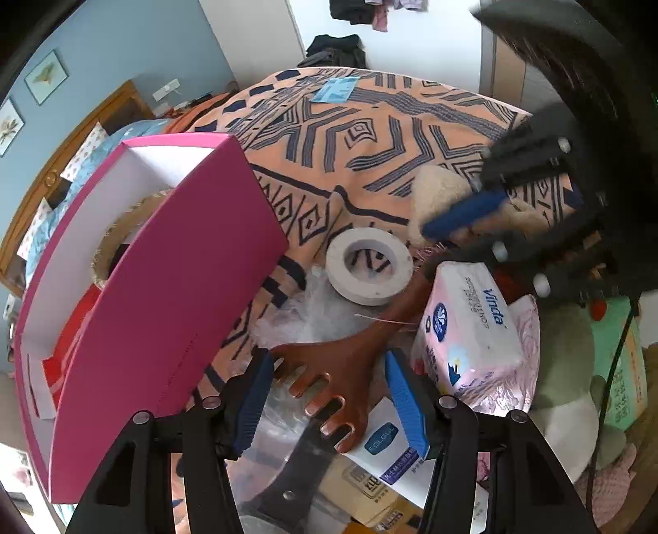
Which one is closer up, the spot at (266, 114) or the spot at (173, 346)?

the spot at (173, 346)

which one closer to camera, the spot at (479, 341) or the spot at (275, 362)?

the spot at (479, 341)

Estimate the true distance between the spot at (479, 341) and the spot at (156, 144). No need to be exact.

approximately 263 millimeters

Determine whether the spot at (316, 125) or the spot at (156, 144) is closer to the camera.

the spot at (156, 144)

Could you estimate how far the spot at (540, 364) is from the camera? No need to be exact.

approximately 89 millimeters

